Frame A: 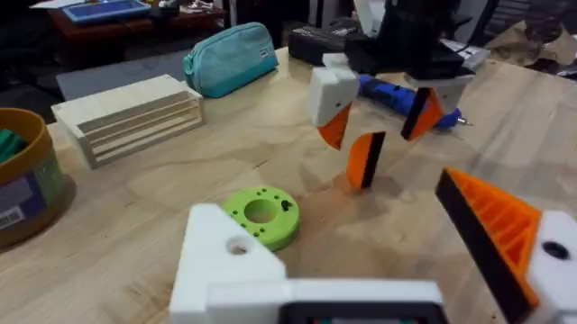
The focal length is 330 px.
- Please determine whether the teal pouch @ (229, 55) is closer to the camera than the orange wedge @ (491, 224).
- No
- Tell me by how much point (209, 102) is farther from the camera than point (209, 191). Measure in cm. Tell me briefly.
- It's 19.0cm farther away.
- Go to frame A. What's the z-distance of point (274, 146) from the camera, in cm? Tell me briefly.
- Around 50.6cm.
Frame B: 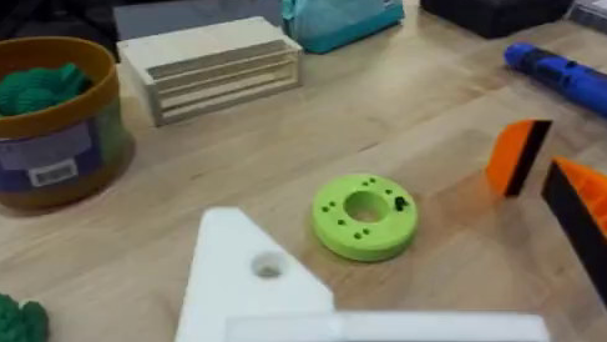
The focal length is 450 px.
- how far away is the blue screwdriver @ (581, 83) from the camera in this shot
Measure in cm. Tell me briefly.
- 53.2cm from the camera.
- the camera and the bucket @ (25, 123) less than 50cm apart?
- Yes
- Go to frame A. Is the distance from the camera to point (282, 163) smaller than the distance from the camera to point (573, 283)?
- No
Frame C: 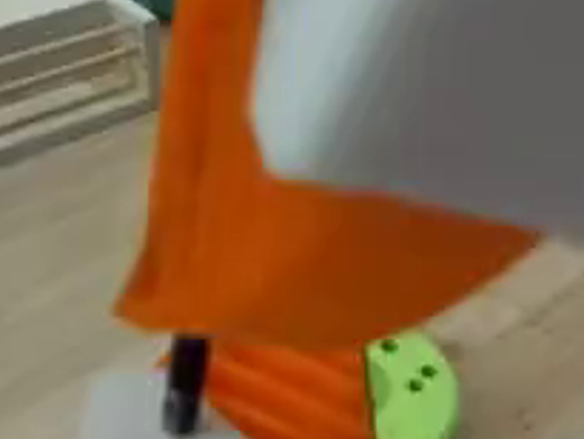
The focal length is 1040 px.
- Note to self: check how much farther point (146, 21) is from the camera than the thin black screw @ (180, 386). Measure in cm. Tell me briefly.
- My estimate is 40.9cm.
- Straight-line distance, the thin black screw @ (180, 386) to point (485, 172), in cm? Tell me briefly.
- Around 4.8cm.
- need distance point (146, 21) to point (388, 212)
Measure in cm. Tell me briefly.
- Around 44.8cm.
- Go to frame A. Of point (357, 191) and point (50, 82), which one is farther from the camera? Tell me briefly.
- The farther one is point (50, 82).
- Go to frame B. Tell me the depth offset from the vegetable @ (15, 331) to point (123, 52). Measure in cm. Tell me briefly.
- About 22.4cm further away.
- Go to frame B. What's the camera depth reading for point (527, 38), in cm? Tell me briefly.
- Close to 70.8cm.
